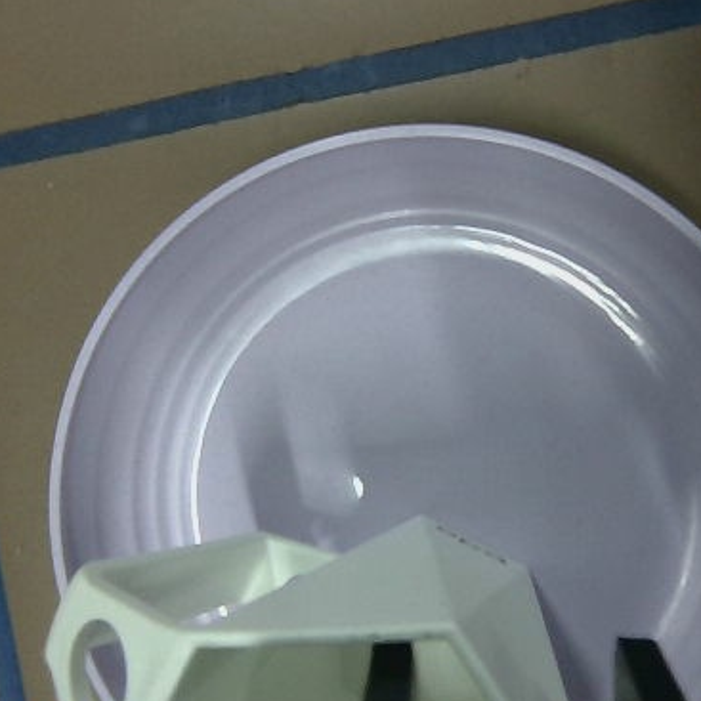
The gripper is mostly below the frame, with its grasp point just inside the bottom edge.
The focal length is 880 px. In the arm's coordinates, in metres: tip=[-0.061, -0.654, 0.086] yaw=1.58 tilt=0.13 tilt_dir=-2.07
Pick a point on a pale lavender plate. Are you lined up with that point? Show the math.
Pale lavender plate: at (470, 361)
Where the gripper would land: (524, 681)
Error right in the image ≈ -0.016 m
Error up in the image ≈ 0.055 m
Image right, in the arm's axes = (cos(yaw), sin(yaw)) = (cos(1.58), sin(1.58)) = (-0.009, 1.000)
Image up, in the arm's axes = (-sin(yaw), cos(yaw)) = (-1.000, -0.009)
Move = error right × image right + error up × image up = -0.016 × (-0.009, 1.000) + 0.055 × (-1.000, -0.009) = (-0.055, -0.016) m
New position = tip + move = (-0.061, -0.654) + (-0.055, -0.016) = (-0.116, -0.670) m
Length of the move = √((-0.055)² + (-0.016)²) = 0.057 m
Lined up (within 0.02 m)? 0.057 ≥ 0.02, so no
